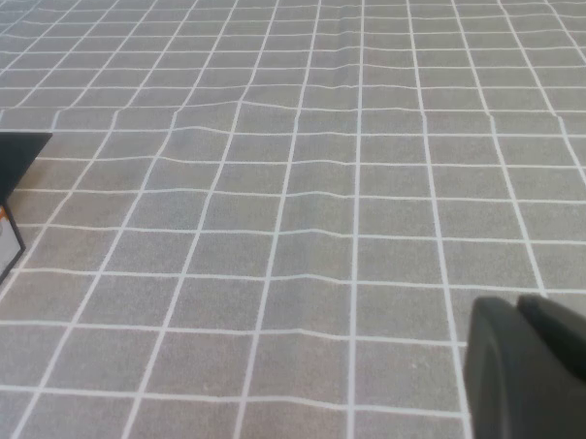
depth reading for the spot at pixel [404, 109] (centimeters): 47.7
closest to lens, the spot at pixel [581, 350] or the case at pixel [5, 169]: spot at pixel [581, 350]
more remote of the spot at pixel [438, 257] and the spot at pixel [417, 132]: spot at pixel [417, 132]
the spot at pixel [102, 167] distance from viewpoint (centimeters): 42.1
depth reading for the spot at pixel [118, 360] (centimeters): 28.2
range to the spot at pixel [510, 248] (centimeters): 34.0
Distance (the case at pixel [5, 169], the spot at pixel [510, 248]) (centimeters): 30.3
